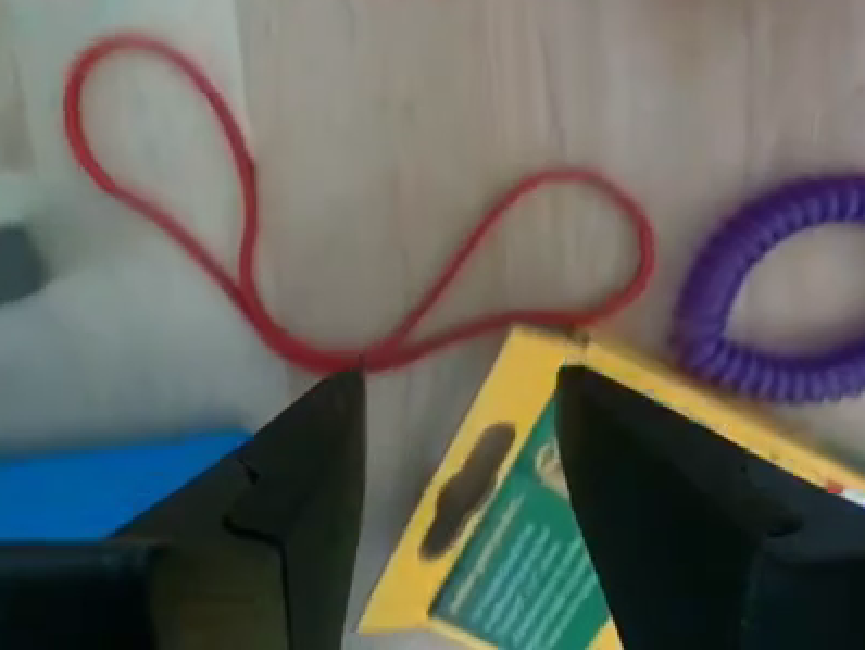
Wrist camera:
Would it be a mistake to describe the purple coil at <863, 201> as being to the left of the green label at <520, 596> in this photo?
yes
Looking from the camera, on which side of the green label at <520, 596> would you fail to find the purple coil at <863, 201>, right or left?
left
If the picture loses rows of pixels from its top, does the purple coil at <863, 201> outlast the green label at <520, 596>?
no
